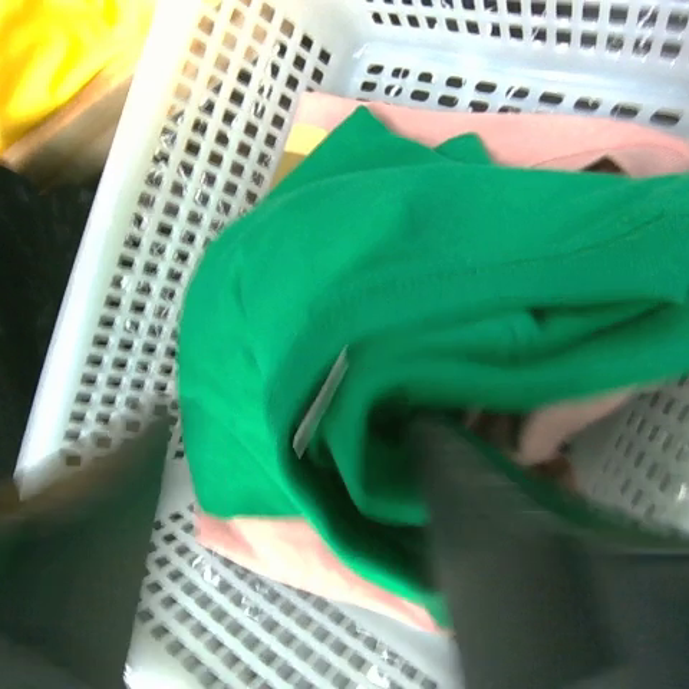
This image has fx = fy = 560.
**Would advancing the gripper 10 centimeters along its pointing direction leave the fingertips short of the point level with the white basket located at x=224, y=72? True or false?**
True.

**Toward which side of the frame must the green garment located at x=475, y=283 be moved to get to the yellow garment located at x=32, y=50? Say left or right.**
left

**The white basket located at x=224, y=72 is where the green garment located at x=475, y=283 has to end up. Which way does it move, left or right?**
left

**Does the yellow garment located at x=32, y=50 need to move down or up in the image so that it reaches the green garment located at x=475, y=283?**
down

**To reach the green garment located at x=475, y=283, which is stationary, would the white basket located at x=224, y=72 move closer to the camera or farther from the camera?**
closer

